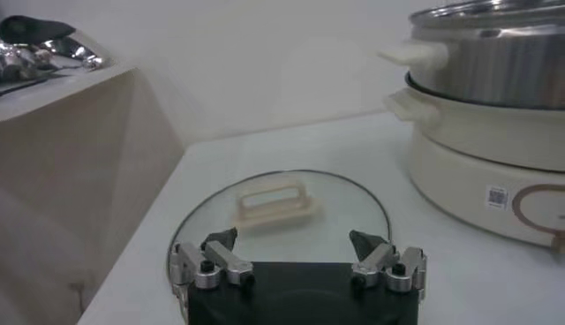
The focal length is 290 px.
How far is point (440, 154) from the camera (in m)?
0.334
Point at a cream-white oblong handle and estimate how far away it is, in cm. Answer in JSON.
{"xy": [415, 53], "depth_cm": 28.8}
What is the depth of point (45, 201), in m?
0.807
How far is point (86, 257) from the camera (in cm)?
90.3
